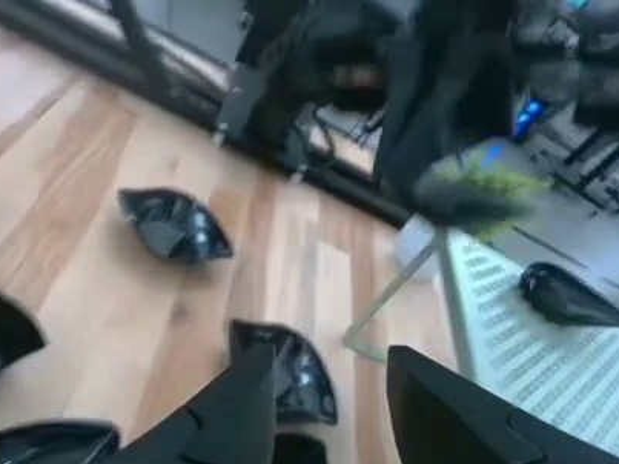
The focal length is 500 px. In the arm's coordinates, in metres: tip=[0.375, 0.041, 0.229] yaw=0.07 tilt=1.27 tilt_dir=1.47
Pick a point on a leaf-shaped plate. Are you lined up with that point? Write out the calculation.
Leaf-shaped plate: at (576, 295)
Going straight down, the gripper lands: below the picture
Offset right in the picture ~ 0.267 m
Offset up in the picture ~ 0.210 m
Picture right, in the arm's axes = (cos(yaw), sin(yaw)) = (cos(0.07), sin(0.07)) = (0.998, 0.070)
Picture up, in the arm's axes = (-sin(yaw), cos(yaw)) = (-0.070, 0.998)
Move = offset right * picture right + offset up * picture up = 0.267 * (0.998, 0.070) + 0.210 * (-0.070, 0.998) = (0.252, 0.228) m
Goal = tip + move = (0.375, 0.041) + (0.252, 0.228) = (0.627, 0.269) m
Distance to move = sqrt(0.252**2 + 0.228**2) = 0.340 m
Lined up (within 0.02 m)? 0.340 >= 0.02, so no
